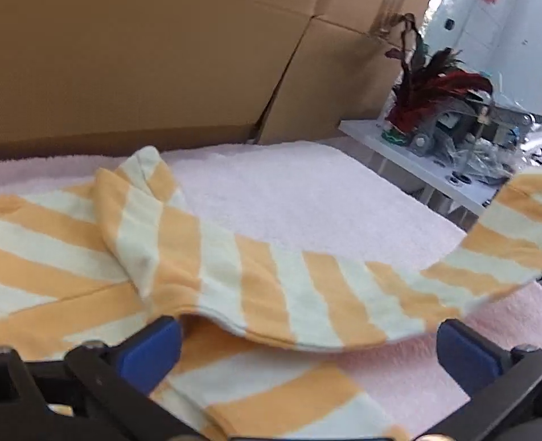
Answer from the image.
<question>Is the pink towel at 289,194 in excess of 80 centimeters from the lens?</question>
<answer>No.</answer>
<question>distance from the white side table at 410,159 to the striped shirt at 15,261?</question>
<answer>51.5 centimeters.</answer>
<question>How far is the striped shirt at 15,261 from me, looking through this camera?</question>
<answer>21.4 centimeters.</answer>
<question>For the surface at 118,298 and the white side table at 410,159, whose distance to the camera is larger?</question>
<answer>The white side table at 410,159.</answer>
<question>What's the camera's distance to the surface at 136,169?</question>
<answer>31.6 centimeters.</answer>
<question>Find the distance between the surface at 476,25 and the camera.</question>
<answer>83.9 centimeters.</answer>
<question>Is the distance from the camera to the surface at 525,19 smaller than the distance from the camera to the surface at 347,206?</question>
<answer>No.</answer>
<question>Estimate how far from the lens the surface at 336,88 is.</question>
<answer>56.1 centimeters.</answer>
